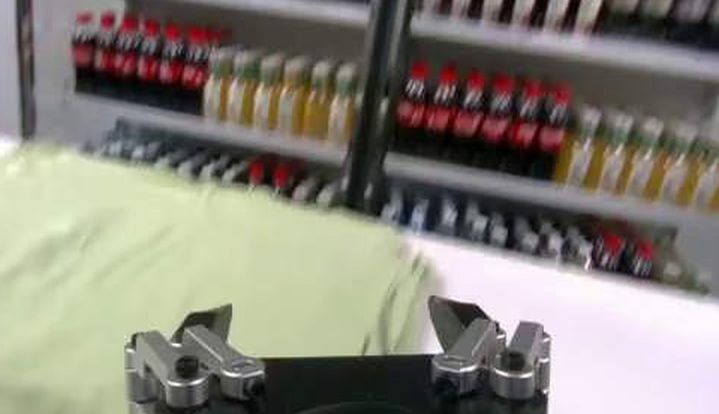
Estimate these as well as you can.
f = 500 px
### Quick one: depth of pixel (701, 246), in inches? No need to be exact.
53 inches.

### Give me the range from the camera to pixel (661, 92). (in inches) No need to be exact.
49 inches.

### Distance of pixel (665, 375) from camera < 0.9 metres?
Yep.

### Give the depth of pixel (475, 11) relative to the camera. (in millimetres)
1102 millimetres.

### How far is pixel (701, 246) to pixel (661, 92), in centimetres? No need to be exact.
43 centimetres.

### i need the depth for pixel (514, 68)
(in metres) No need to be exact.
1.24 metres.

